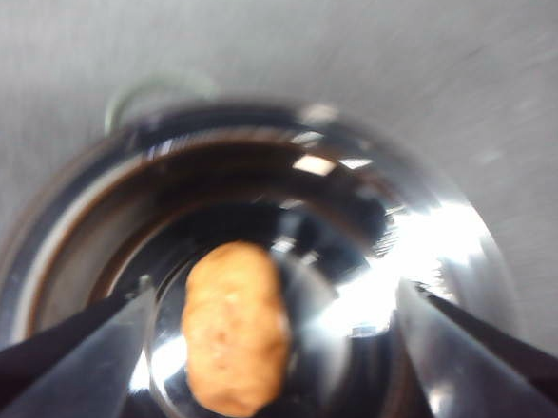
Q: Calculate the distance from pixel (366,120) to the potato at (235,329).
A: 10.1 in
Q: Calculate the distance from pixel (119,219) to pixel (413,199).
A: 6.3 in
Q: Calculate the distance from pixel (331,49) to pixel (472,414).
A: 15.7 in
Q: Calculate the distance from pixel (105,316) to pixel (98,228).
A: 5.4 in
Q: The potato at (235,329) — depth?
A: 8.7 in
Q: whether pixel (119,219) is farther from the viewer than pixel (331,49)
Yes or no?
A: no
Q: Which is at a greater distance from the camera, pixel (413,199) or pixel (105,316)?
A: pixel (413,199)
